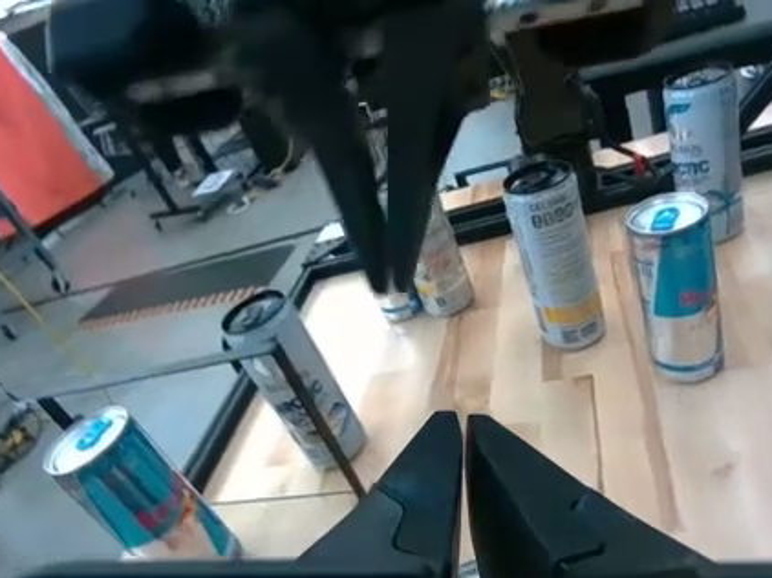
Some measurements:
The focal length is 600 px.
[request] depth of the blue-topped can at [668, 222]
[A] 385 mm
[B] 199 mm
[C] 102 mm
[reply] [A] 385 mm
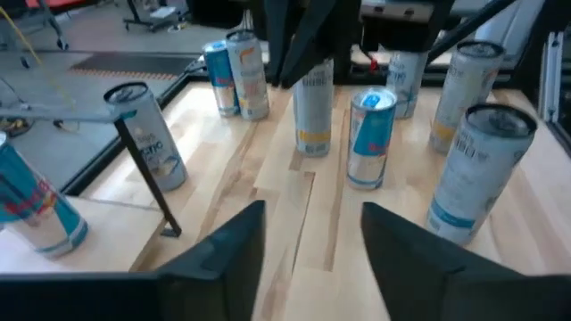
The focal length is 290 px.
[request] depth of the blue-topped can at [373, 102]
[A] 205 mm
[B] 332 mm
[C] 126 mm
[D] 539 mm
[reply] [B] 332 mm
